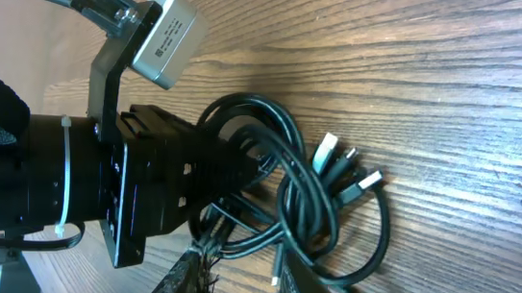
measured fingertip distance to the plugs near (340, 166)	10 centimetres
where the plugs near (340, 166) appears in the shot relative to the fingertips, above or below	above
